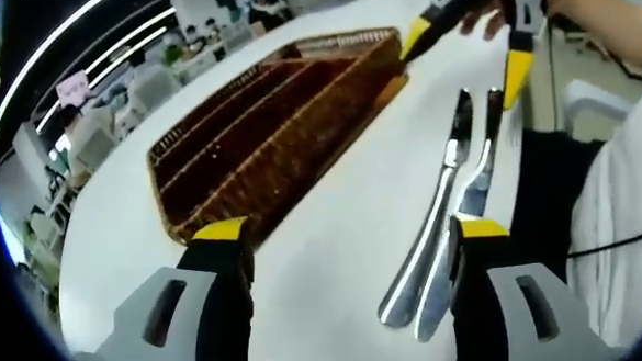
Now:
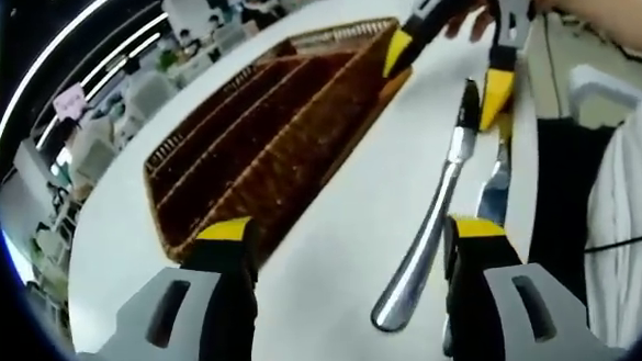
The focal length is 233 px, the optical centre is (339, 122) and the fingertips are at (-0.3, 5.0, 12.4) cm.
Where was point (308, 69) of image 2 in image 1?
[312, 72]
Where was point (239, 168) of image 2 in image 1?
[242, 157]
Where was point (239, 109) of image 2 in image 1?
[244, 105]
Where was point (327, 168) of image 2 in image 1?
[322, 164]
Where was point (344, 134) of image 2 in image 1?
[340, 134]
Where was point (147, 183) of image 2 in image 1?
[151, 170]
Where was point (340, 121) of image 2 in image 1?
[338, 121]
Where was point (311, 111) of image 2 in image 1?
[311, 110]
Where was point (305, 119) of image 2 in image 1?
[306, 116]
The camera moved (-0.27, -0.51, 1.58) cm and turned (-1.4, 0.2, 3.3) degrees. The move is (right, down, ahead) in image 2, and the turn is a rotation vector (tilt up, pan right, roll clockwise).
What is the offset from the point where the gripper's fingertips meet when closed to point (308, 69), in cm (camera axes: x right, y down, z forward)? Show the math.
Match in image 1: (312, 72)
Lens distortion: small
Without the rotation = (312, 72) rotated by (1.4, -0.2, -3.3) degrees = (308, 68)
Parallax in y = 68 - 69 = -1 px, too small to triangulate
Estimated depth ~ 27.3 cm
Right of the camera = (x - centre x) * depth / focal length = (308 - 339) * 27.3 / 233 = -3.6 cm
Down from the camera = (y - centre y) * depth / focal length = (69 - 122) * 27.3 / 233 = -6.2 cm
From the fingertips = (right, down, depth) - fingertips = (-3.6, -6.2, 27.3) - (-0.3, 5.0, 12.4) = (-3.3, -11.2, 14.9) cm
Would closing now pinch that exact spot? no
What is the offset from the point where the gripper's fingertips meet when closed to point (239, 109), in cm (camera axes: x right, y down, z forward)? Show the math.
Match in image 1: (244, 105)
Lens distortion: small
Without the rotation = (244, 105) rotated by (1.4, -0.2, -3.3) degrees = (242, 105)
Parallax in y = 105 - 109 = -4 px, too small to triangulate
Estimated depth ~ 29.1 cm
Right of the camera ~ -13.4 cm
Down from the camera ~ -1.7 cm
From the fingertips = (right, down, depth) - fingertips = (-13.4, -1.7, 29.1) - (-0.3, 5.0, 12.4) = (-13.1, -6.7, 16.7) cm
Would closing now pinch that exact spot? no
